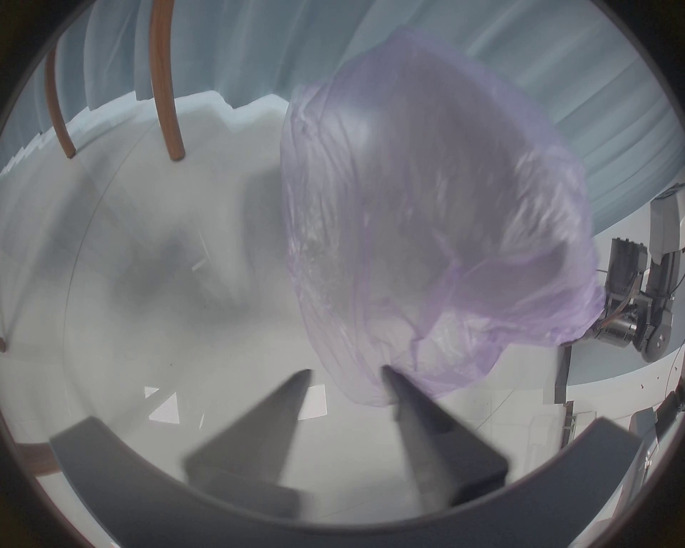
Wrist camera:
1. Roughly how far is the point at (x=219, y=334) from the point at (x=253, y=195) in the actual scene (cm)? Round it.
approx 20 cm
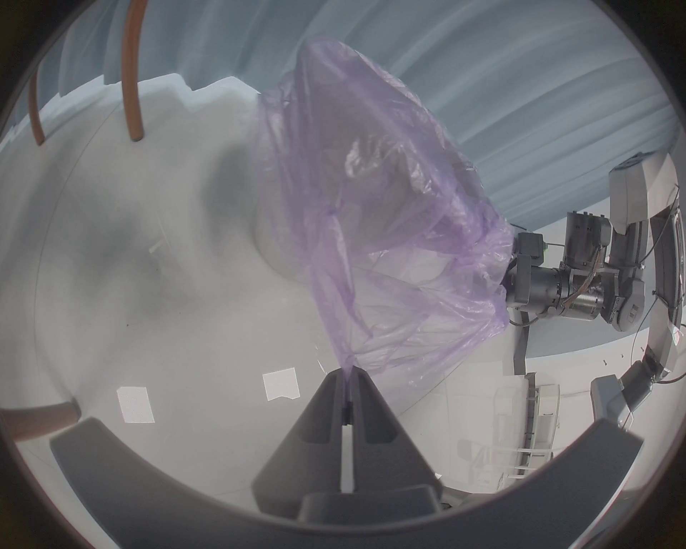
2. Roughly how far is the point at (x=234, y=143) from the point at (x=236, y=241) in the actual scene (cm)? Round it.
approx 21 cm
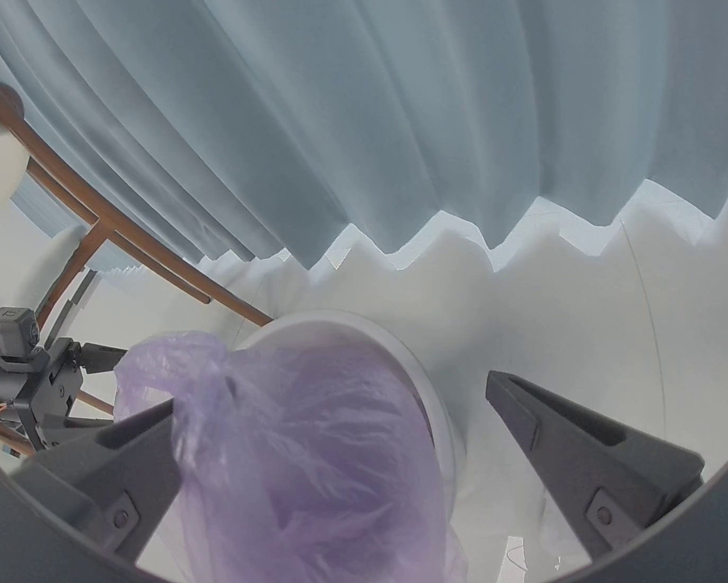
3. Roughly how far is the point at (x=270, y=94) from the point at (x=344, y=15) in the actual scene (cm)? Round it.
approx 19 cm
